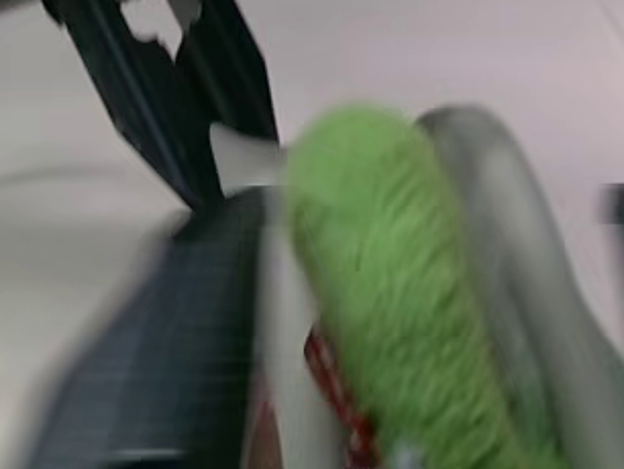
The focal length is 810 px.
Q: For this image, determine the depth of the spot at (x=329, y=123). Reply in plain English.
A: Looking through the camera, the spot at (x=329, y=123) is about 10.8 cm away.
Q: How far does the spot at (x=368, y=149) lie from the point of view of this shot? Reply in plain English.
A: Seen from the camera, the spot at (x=368, y=149) lies at a depth of 9.9 cm.
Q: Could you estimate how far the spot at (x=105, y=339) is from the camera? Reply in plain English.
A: Looking through the camera, the spot at (x=105, y=339) is about 7.2 cm away.
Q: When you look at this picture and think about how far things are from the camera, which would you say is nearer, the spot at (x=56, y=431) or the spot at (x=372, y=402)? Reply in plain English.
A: Between the spot at (x=372, y=402) and the spot at (x=56, y=431), the nearer to the camera turns out to be the spot at (x=56, y=431).
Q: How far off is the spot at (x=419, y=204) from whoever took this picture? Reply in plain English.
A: The picture puts the spot at (x=419, y=204) at a depth of 9.3 cm.
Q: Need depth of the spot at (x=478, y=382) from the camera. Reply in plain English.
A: Seen from the camera, the spot at (x=478, y=382) lies at a depth of 8.6 cm.
